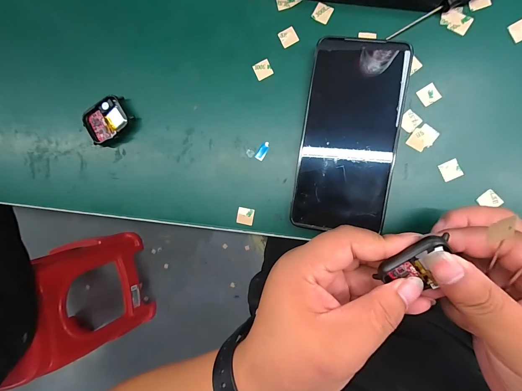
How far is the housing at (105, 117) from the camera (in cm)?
26.1
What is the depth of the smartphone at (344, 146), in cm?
22.9
